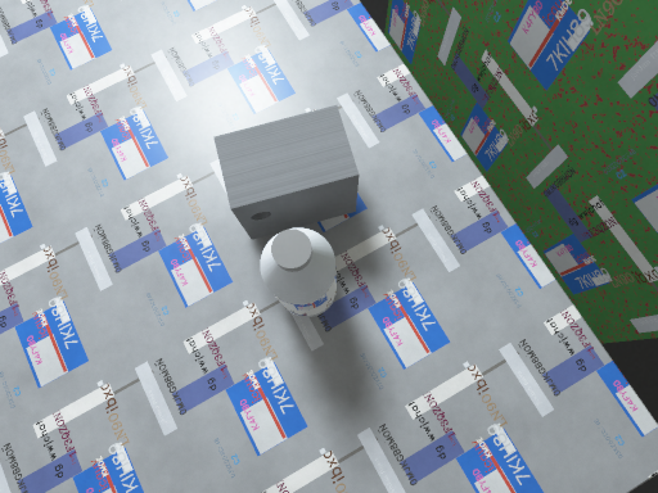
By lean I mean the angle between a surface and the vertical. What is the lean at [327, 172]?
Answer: approx. 90 degrees
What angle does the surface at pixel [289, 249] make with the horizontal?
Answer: approx. 0 degrees
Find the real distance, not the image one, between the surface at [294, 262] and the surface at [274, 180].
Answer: approx. 11.8 cm
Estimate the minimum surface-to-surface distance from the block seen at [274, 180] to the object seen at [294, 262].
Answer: approx. 3.8 cm
